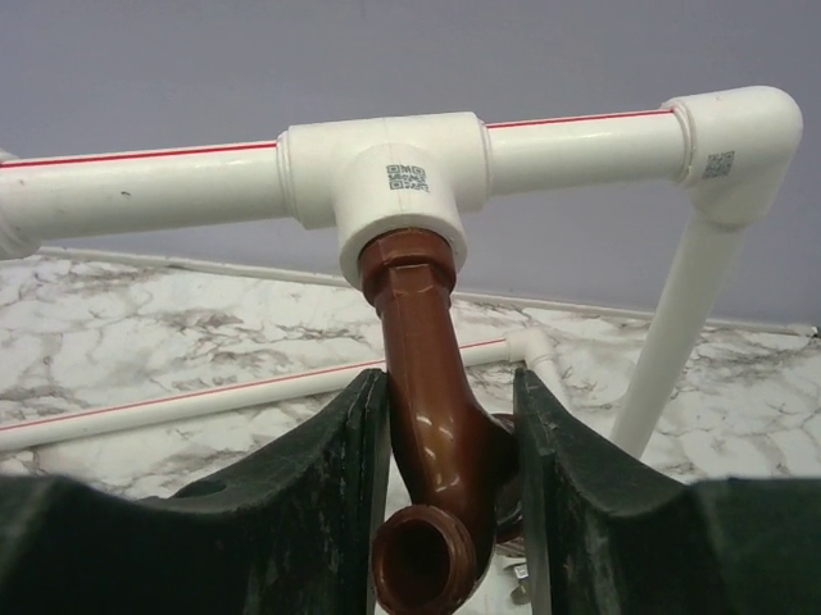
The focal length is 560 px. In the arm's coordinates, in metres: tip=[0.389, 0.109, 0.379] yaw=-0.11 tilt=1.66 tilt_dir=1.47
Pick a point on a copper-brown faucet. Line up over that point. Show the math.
Copper-brown faucet: at (456, 454)
Spot straight below the gripper: (453, 381)
Offset right in the image ≈ 0.001 m
Offset up in the image ≈ -0.030 m
Image right, in the arm's axes = (cos(yaw), sin(yaw)) = (cos(-0.11), sin(-0.11)) = (0.994, -0.110)
Image up, in the arm's axes = (-sin(yaw), cos(yaw)) = (0.110, 0.994)
Move = offset right × image right + offset up × image up = 0.001 × (0.994, -0.110) + (-0.030) × (0.110, 0.994) = (-0.002, -0.030) m
Goal = tip + move = (0.389, 0.109) + (-0.002, -0.030) = (0.387, 0.079) m
Length of the move = √((-0.002)² + (-0.030)²) = 0.030 m
Lined up to begin with (within 0.02 m)? 0.030 ≥ 0.02, so no
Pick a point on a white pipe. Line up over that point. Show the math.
White pipe: at (562, 153)
Spot straight below the gripper: (453, 381)
Offset right in the image ≈ 0.034 m
Offset up in the image ≈ 0.076 m
Image right, in the arm's axes = (cos(yaw), sin(yaw)) = (cos(-0.11), sin(-0.11)) = (0.994, -0.110)
Image up, in the arm's axes = (-sin(yaw), cos(yaw)) = (0.110, 0.994)
Move = offset right × image right + offset up × image up = 0.034 × (0.994, -0.110) + 0.076 × (0.110, 0.994) = (0.042, 0.072) m
Goal = tip + move = (0.389, 0.109) + (0.042, 0.072) = (0.431, 0.181) m
Length of the move = √(0.042² + 0.072²) = 0.083 m
Lined up to begin with (within 0.02 m)? 0.083 ≥ 0.02, so no
